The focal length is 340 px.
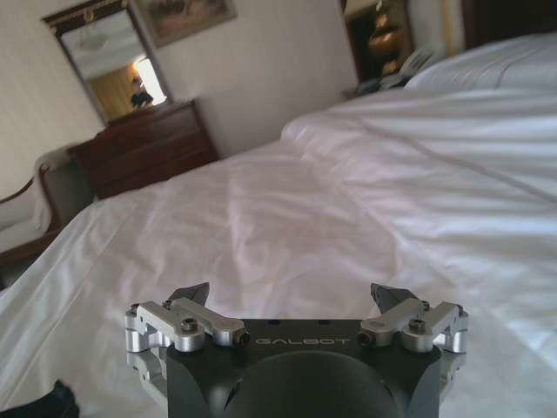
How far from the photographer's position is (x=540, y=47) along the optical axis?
113.1 centimetres

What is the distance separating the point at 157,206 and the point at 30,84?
2.794m

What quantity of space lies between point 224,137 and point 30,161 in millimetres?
1879

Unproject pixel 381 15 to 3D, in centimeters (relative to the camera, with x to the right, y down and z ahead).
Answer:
(65.9, -121.0, 208.1)

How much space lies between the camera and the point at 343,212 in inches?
28.08

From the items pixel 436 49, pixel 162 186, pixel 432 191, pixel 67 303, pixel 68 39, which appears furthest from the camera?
pixel 68 39

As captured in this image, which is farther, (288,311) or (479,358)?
(288,311)

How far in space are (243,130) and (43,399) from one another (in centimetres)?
319.8

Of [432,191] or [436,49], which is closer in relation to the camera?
[432,191]

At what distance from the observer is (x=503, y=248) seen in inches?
16.18

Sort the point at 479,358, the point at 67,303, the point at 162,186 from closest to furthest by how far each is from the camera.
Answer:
the point at 479,358 < the point at 67,303 < the point at 162,186

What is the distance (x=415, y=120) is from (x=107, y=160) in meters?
2.735

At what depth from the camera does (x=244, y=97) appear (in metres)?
3.352

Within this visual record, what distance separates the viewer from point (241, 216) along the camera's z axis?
33.44 inches

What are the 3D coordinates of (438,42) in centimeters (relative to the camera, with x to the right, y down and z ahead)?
(96.9, -100.5, 200.1)

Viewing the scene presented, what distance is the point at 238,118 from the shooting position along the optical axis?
3.414m

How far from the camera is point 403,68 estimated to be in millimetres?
1943

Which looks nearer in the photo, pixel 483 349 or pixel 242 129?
pixel 483 349

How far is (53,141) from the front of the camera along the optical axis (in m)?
3.230

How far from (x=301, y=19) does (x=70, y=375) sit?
3405 millimetres

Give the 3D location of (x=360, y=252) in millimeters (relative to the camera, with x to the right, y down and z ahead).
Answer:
(144, 69, 571)

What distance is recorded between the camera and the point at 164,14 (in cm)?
298.8

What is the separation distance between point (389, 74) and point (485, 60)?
94.9 centimetres
